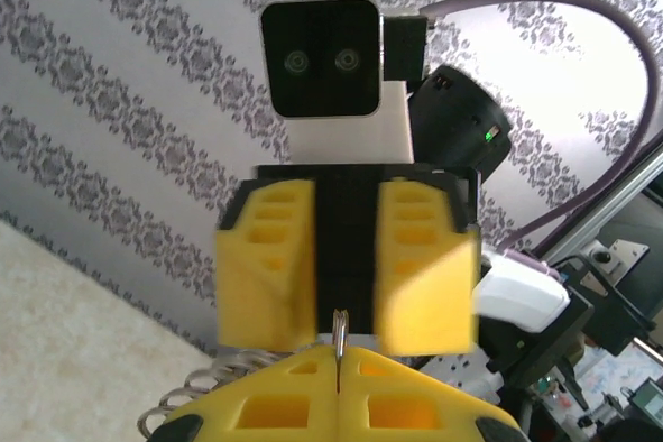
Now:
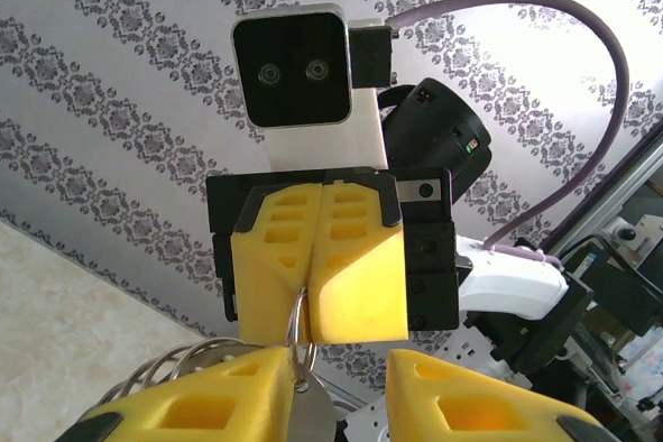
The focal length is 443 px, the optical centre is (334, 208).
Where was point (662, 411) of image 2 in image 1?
[599, 428]
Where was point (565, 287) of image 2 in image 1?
[567, 301]
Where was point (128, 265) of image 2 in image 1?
[102, 255]
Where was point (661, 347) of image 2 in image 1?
[600, 367]
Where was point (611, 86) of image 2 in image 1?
[599, 115]
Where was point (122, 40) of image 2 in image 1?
[120, 17]
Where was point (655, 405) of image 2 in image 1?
[593, 423]
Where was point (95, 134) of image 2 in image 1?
[80, 112]
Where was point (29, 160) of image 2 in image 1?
[2, 135]
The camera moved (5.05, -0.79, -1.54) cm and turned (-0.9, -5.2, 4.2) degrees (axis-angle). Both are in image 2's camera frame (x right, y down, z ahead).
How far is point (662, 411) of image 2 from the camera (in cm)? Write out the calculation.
Same point in image 1: (599, 428)
Lens distortion: small
Without the rotation = (599, 428) rotated by (0.9, 5.2, -4.2) degrees = (671, 410)
Shift in x = 671 - 662 = 9 px, too small to triangulate
Depth by eye ≈ 314.6 cm
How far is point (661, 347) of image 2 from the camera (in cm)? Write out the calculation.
Same point in image 1: (600, 367)
Lens distortion: small
Without the rotation = (600, 367) rotated by (0.9, 5.2, -4.2) degrees = (668, 346)
Shift in x = 668 - 661 = 7 px, too small to triangulate
Depth by eye ≈ 352.4 cm
